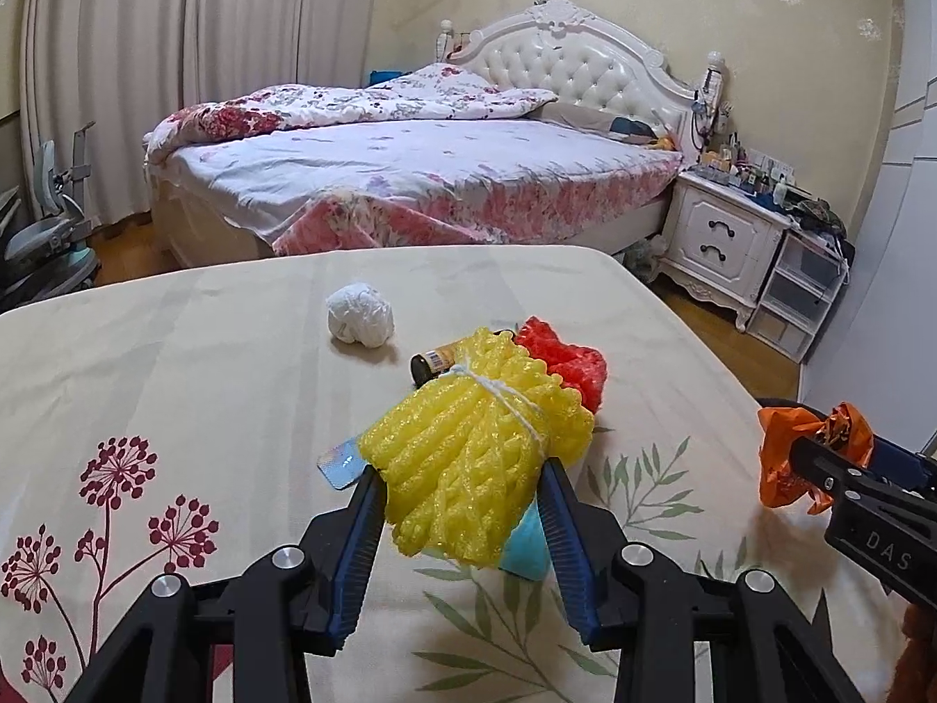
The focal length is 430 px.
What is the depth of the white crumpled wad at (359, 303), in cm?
28.7
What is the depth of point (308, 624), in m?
0.062
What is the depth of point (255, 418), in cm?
22.6
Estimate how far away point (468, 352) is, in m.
0.139
